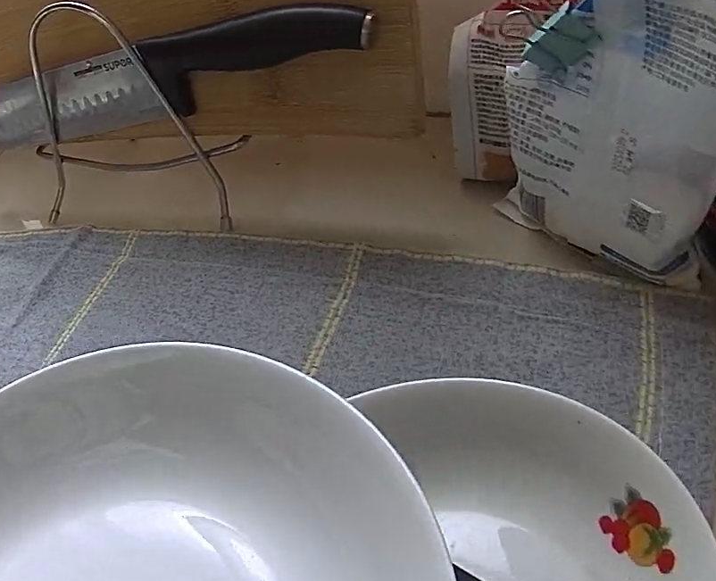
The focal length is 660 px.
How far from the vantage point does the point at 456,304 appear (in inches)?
11.99

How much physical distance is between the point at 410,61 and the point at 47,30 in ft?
0.736

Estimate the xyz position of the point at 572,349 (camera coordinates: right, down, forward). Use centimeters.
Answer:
(9.3, 2.2, 27.4)

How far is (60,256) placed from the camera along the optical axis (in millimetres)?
391

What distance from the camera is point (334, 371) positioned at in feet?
0.952

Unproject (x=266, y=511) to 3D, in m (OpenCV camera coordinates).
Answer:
(-0.020, 0.051, 0.146)

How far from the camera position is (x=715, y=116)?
226 millimetres

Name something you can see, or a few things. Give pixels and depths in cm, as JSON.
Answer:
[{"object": "grey checked cloth", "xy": [221, 292], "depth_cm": 34.1}, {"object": "plate", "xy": [150, 488], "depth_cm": 15.6}]

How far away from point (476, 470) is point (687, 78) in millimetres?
170

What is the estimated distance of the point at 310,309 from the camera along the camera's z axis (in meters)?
0.319

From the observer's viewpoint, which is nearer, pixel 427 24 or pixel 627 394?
pixel 627 394

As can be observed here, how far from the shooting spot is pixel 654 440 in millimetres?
238

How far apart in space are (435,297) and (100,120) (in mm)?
225

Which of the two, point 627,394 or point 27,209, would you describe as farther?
point 27,209

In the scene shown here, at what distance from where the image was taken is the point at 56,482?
6.14 inches

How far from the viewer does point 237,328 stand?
32.1 centimetres

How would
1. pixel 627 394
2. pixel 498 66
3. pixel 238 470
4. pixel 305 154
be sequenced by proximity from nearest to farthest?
1. pixel 238 470
2. pixel 627 394
3. pixel 498 66
4. pixel 305 154
